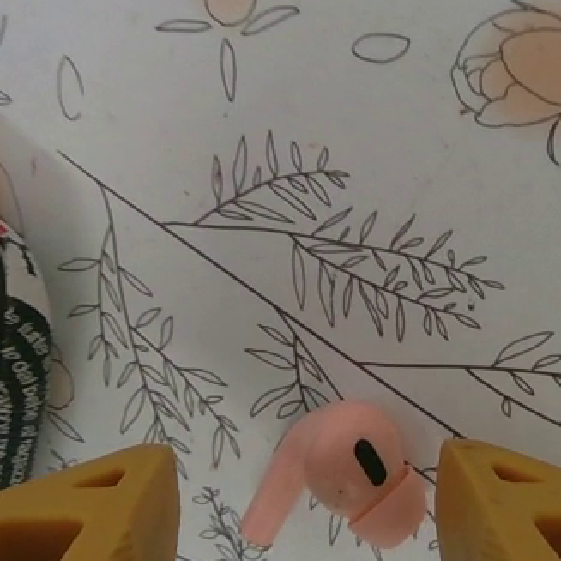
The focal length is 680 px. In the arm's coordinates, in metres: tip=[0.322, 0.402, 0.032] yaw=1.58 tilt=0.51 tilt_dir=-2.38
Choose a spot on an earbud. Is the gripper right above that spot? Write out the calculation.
Earbud: at (342, 453)
Going straight down, the gripper lands at: (329, 450)
Offset right in the picture ~ 0.002 m
Offset up in the picture ~ 0.000 m
Picture right, in the arm's axes = (cos(yaw), sin(yaw)) = (cos(1.58), sin(1.58)) = (-0.009, 1.000)
Picture up, in the arm's axes = (-sin(yaw), cos(yaw)) = (-1.000, -0.009)
Move = offset right * picture right + offset up * picture up = 0.002 * (-0.009, 1.000) + 0.000 * (-1.000, -0.009) = (0.000, 0.002) m
Target = tip + move = (0.322, 0.402) + (0.000, 0.002) = (0.322, 0.404) m
Length of the move = sqrt(0.000**2 + 0.002**2) = 0.002 m
Lined up (within 0.02 m)? 0.002 < 0.02, so yes
